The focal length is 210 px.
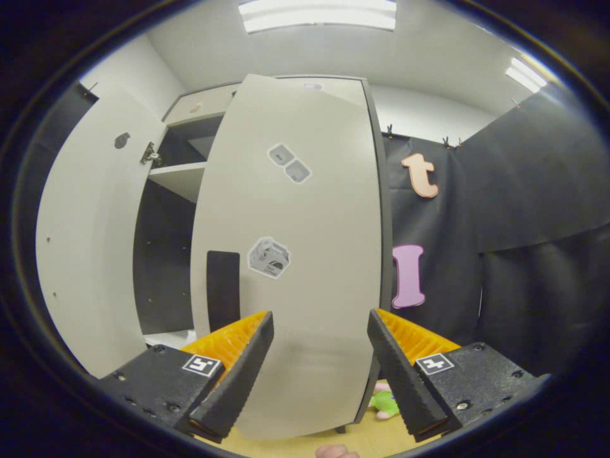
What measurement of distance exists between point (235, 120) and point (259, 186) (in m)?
0.16

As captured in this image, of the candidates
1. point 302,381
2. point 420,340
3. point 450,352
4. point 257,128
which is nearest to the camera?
point 450,352

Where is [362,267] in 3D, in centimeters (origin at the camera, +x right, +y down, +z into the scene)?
(7.8, 5.9, 26.4)

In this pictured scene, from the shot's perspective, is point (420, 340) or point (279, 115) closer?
point (420, 340)

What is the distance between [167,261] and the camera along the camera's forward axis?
449 millimetres

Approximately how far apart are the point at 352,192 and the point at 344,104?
0.22m

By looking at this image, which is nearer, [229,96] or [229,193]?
[229,193]

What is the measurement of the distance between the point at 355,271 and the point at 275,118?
0.31 metres

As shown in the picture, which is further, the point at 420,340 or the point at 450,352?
the point at 420,340

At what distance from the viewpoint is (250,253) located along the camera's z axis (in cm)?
26.0

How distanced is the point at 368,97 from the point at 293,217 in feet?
1.15

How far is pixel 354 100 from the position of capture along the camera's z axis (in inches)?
12.93

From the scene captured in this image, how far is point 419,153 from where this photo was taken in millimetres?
844

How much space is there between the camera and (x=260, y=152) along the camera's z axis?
28.7cm

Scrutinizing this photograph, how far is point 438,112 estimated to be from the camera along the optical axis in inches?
35.95

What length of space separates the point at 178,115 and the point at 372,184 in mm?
489

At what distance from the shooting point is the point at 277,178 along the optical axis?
11.06 inches

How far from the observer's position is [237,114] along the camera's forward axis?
30.2cm

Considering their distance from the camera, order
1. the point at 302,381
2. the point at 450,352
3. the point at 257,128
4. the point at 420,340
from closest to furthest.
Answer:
the point at 450,352 < the point at 420,340 < the point at 302,381 < the point at 257,128

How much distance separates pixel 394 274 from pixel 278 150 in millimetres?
663

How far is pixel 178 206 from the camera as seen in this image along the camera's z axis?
504 millimetres

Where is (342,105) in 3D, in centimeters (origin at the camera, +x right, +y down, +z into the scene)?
(6.9, -27.0, 32.1)

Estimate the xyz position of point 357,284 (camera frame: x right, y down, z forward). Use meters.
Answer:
(0.071, 0.085, 0.260)
